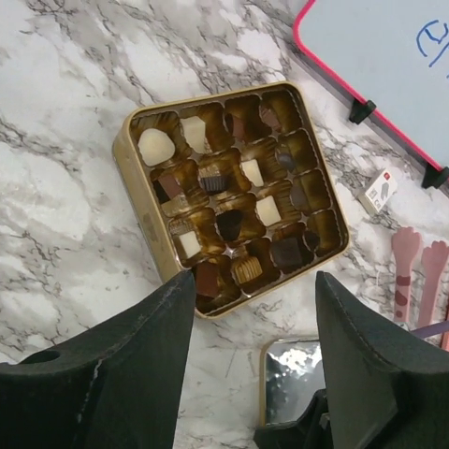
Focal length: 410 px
From the lens, the gold tin is about 34.2 cm away.
From the lens, the chocolate is about 34.5 cm away.
The gold tin located at (125, 164) and the chocolate located at (155, 146) are 2.9 cm apart.
